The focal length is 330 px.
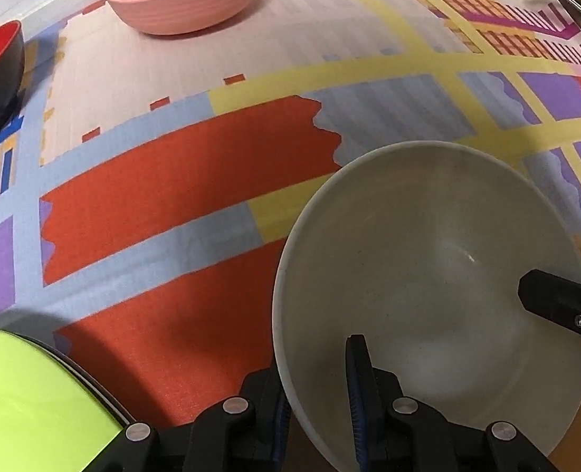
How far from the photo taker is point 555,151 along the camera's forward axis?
17.8cm

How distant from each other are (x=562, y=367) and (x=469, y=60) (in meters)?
0.232

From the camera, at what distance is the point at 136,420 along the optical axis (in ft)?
0.368

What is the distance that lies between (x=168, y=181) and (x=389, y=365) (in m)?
0.134

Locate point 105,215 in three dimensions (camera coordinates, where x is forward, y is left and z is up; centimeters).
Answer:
(14.7, 9.5, 1.2)

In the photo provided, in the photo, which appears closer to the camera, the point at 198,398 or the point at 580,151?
the point at 198,398

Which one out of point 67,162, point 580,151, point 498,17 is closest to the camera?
point 67,162

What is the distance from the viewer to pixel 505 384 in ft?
0.344

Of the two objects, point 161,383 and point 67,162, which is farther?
point 67,162

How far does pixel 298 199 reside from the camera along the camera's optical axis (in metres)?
0.152

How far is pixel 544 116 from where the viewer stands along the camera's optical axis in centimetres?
19.1

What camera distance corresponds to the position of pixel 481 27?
23.3cm

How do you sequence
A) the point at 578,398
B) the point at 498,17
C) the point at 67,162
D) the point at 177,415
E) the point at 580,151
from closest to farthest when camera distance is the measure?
the point at 578,398 < the point at 177,415 < the point at 67,162 < the point at 580,151 < the point at 498,17

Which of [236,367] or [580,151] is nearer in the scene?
[236,367]

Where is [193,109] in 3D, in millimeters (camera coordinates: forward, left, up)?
(171, 56, 73)

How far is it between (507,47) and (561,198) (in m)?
0.176

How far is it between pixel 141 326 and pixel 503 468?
0.455 feet

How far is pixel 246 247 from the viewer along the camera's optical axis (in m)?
0.142

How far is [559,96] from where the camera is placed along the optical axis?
0.679 ft

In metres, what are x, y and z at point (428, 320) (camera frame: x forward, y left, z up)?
(0.126, -0.059, -0.036)

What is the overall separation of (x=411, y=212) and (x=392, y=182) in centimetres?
1.8

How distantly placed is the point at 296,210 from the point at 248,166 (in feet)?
0.110

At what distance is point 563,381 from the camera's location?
0.274 ft
